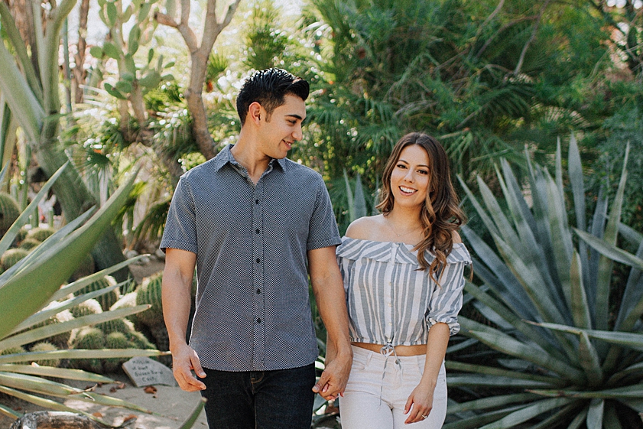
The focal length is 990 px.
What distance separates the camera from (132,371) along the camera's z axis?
7584 millimetres

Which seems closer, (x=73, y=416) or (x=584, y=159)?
(x=73, y=416)

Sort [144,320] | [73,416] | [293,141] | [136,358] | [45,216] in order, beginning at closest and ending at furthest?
[293,141] → [73,416] → [136,358] → [144,320] → [45,216]

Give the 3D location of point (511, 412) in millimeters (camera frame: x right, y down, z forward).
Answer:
(1120, 1173, 5888)

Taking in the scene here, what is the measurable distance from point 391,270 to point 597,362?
111 inches

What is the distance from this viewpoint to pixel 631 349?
5.83 metres

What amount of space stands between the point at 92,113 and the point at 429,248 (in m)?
8.21

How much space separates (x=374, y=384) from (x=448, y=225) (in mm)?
591

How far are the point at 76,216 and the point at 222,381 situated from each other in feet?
23.7

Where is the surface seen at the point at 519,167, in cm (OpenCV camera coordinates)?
(170, -39, 887)

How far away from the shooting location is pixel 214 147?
956 centimetres

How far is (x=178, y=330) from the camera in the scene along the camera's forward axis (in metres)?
3.05

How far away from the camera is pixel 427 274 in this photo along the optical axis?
128 inches

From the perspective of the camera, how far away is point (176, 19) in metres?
9.87

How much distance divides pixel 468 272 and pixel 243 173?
403 cm

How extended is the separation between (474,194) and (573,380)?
10.3 ft

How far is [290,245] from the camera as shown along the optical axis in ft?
10.4

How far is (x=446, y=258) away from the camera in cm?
331

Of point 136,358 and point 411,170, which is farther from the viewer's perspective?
point 136,358

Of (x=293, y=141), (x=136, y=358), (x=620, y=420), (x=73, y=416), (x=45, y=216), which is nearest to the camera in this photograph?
(x=293, y=141)

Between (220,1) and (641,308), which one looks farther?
(220,1)

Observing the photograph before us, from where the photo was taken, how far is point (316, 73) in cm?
985

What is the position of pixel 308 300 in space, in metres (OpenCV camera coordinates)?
(-0.04, 0.27, 3.09)
